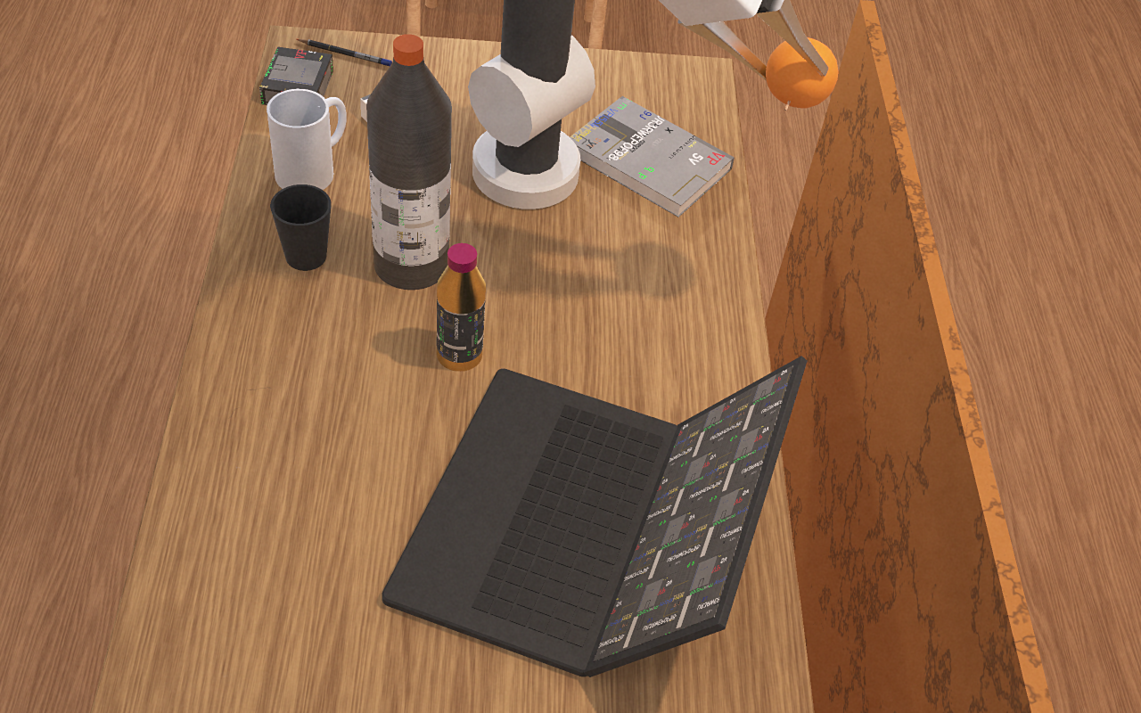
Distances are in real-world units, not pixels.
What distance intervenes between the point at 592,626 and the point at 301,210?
601mm

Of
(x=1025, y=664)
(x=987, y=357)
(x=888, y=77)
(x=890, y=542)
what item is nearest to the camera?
(x=1025, y=664)

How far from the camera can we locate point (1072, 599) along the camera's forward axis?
84.91 inches

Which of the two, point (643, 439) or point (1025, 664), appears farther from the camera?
point (643, 439)

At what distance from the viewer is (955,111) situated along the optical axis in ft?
9.801

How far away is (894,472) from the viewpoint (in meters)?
1.496

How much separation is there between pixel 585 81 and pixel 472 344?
35.8 cm

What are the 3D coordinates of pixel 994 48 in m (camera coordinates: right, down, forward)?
(1.041, -0.756, 3.164)

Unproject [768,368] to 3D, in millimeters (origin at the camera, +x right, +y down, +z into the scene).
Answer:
(224, 14, 1454)

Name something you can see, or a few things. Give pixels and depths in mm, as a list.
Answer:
- bottle [460,310]: 1338 mm
- cup [307,237]: 1442 mm

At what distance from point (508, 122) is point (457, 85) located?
0.264 meters

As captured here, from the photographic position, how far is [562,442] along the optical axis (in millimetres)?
1347

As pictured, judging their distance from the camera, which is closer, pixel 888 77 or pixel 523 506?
pixel 523 506

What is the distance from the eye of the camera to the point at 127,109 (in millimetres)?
2752

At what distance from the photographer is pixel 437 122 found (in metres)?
1.318

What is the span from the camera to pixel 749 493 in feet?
3.753

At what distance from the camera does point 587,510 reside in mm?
1295

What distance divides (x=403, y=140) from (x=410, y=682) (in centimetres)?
53.7
